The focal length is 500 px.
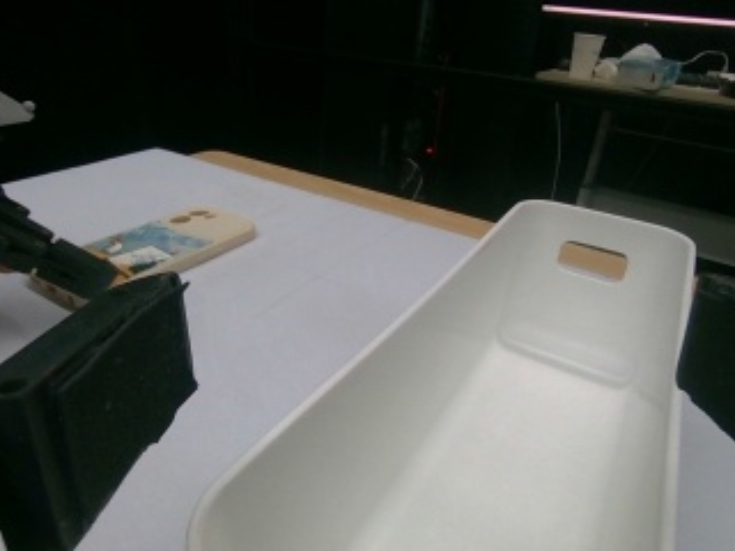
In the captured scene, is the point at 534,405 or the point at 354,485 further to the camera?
the point at 534,405

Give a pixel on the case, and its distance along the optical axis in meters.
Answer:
[159,244], 0.418 meters

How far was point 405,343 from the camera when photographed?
0.193 m

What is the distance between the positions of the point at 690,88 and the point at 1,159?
5.456 ft

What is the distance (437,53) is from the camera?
2.078m

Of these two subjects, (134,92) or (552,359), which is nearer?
(552,359)

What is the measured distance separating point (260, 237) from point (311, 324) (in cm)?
14.9

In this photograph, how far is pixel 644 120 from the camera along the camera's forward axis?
1.596 meters

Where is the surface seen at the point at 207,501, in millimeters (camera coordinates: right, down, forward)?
(-37, 53, 118)

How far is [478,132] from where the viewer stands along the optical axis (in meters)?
1.799

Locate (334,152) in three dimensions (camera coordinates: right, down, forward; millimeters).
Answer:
(-106, -404, 1652)

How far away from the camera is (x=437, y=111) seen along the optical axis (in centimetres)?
212.9

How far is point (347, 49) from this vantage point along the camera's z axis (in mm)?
1545

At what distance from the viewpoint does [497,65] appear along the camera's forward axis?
5.335 ft

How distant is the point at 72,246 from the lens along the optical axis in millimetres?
304

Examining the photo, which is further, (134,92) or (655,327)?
(134,92)

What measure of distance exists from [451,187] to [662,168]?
0.763 meters

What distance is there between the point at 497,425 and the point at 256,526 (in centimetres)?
16.7
